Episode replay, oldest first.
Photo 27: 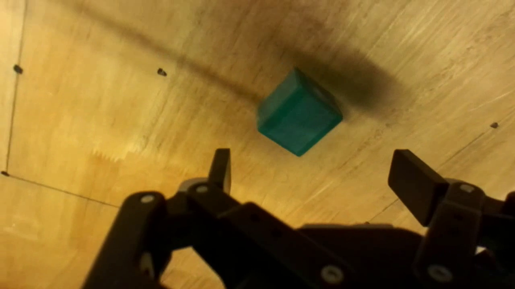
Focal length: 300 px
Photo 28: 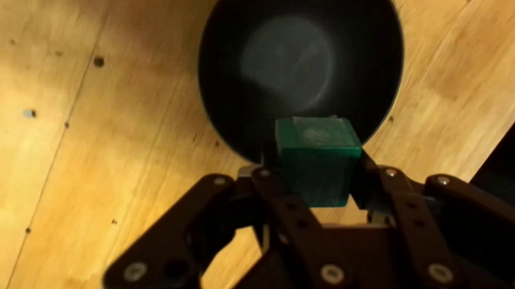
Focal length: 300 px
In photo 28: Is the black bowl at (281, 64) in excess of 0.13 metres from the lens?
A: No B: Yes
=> B
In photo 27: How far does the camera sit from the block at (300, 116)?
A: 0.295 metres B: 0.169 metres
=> B
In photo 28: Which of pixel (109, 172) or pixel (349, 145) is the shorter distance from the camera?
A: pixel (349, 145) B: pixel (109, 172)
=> A
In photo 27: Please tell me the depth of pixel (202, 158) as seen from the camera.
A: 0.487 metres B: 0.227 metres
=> B
